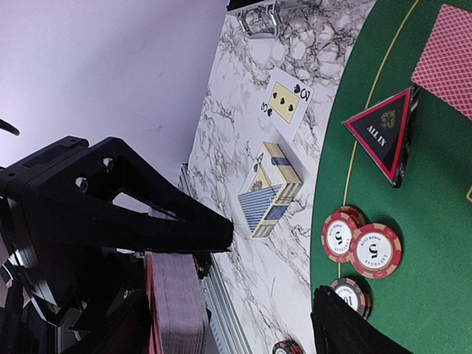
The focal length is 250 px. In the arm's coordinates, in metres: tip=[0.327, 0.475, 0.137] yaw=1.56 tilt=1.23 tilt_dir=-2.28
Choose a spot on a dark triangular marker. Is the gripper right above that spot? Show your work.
Dark triangular marker: pixel (380, 128)
Spot straight below the gripper: (388, 264)
Gap right in the image ≈ 0.007 m (measured in the arm's xy plane; from this camera angle, the point appears left of the landing spot)
Gap up in the image ≈ 0.091 m
Image right, in the arm's axes = (cos(yaw), sin(yaw)) = (cos(1.56), sin(1.56)) = (0.011, 1.000)
Image up, in the arm's axes = (-sin(yaw), cos(yaw)) = (-1.000, 0.011)
Move = gap right * image right + gap up * image up = 0.007 * (0.011, 1.000) + 0.091 * (-1.000, 0.011) = (-0.091, 0.008) m
Goal = tip + move = (0.327, 0.475) + (-0.091, 0.008) = (0.236, 0.483) m
Distance to move = sqrt((-0.091)^2 + 0.008^2) = 0.091 m
Lined up (within 0.02 m)? 0.091 >= 0.02, so no
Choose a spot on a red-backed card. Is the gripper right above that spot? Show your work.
Red-backed card: pixel (436, 73)
Spot straight below the gripper: (388, 264)
Gap right in the image ≈ 0.057 m
Gap up in the image ≈ 0.116 m
Image right, in the arm's axes = (cos(yaw), sin(yaw)) = (cos(1.56), sin(1.56)) = (0.011, 1.000)
Image up, in the arm's axes = (-sin(yaw), cos(yaw)) = (-1.000, 0.011)
Move = gap right * image right + gap up * image up = 0.057 * (0.011, 1.000) + 0.116 * (-1.000, 0.011) = (-0.115, 0.058) m
Goal = tip + move = (0.327, 0.475) + (-0.115, 0.058) = (0.212, 0.533) m
Distance to move = sqrt((-0.115)^2 + 0.058^2) = 0.129 m
Lined up (within 0.02 m)? 0.129 >= 0.02, so no
